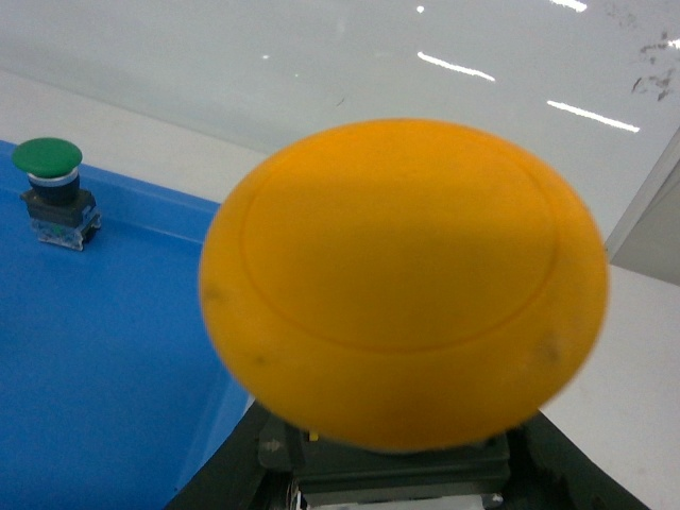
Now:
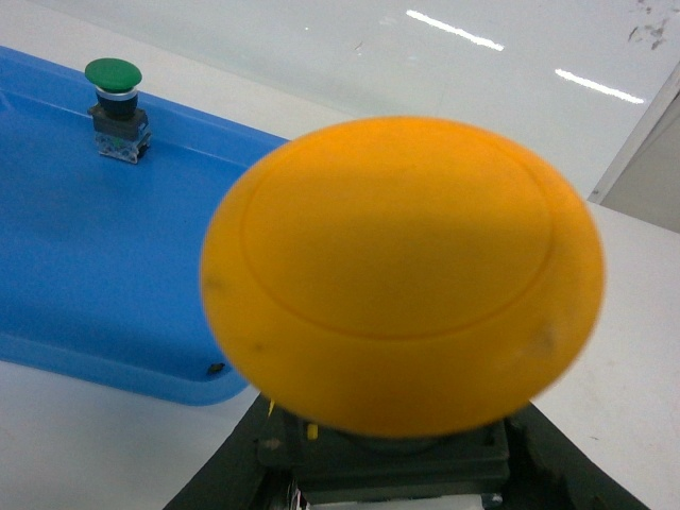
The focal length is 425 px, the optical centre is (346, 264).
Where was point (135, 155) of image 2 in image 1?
[80, 242]
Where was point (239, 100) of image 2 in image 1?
[211, 163]
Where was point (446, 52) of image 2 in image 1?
[436, 106]
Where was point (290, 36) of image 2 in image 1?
[268, 93]
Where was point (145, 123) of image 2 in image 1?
[90, 206]
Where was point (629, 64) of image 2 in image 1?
[634, 115]
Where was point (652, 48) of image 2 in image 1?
[659, 99]
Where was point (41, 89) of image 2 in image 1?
out of view
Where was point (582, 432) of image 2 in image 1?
out of view
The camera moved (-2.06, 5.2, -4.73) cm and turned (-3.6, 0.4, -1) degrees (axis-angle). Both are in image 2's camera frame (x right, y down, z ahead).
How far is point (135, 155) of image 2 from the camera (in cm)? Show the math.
Same point in image 1: (80, 242)
Lens distortion: small
Corrected for the turn = (80, 242) rotated by (3.6, -0.4, 1) degrees = (75, 210)
Shift in x = 75 - 135 = -60 px
Pixels from centre = 75 - 346 = -271 px
Depth = (focal length · move right - pixels from centre · move ahead) / shift = (425 · (-2.06) - (-271) · (-4.73)) / (-60) = (-875.5 - 1281.83) / (-60) = -2157.33 / (-60) = 36.0 cm
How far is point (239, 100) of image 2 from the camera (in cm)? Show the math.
Same point in image 1: (211, 163)
Lens distortion: small
Corrected for the turn = (211, 163) rotated by (3.6, -0.4, 1) degrees = (207, 132)
Shift in x = 207 - 239 = -32 px
Pixels from centre = 207 - 346 = -139 px
Depth = (focal length · move right - pixels from centre · move ahead) / shift = (425 · (-2.06) - (-139) · (-4.73)) / (-32) = (-875.5 - 657.47) / (-32) = -1532.97 / (-32) = 47.9 cm
